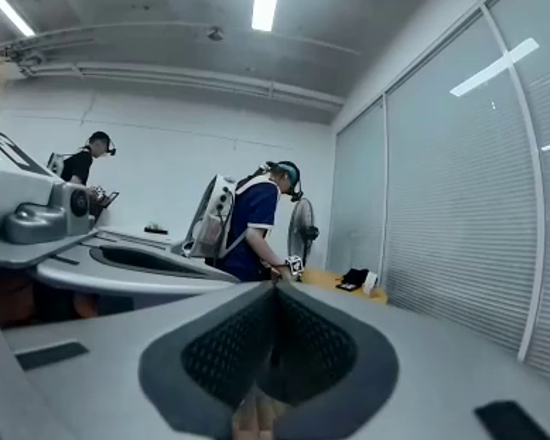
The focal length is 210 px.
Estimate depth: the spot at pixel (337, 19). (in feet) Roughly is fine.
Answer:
About 5 feet
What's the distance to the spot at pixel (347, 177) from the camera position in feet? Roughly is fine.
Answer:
About 7 feet
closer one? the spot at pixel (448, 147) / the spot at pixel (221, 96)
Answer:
The spot at pixel (448, 147)
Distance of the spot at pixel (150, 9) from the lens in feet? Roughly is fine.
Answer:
About 5 feet
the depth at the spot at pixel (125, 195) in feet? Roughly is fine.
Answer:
About 8 feet
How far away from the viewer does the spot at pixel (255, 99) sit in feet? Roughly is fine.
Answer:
About 9 feet
